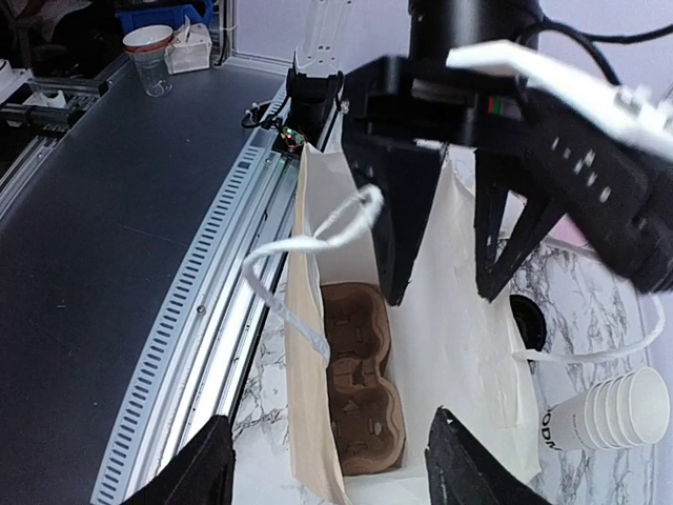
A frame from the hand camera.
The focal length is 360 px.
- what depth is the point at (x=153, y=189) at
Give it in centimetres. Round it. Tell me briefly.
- The distance from the camera to the point at (x=153, y=189) is 52 cm.
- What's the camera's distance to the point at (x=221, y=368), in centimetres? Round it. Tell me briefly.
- The estimated depth of the point at (x=221, y=368) from the camera is 40 cm.
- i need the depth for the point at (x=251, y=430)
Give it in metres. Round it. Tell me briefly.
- The point at (x=251, y=430) sits 0.37 m from the camera.
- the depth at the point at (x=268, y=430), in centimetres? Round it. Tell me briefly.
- The depth of the point at (x=268, y=430) is 37 cm.
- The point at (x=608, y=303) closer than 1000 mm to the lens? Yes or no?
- Yes
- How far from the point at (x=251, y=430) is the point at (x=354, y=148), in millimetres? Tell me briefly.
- As the crow flies, the point at (x=354, y=148) to the point at (x=251, y=430) is 343 mm.
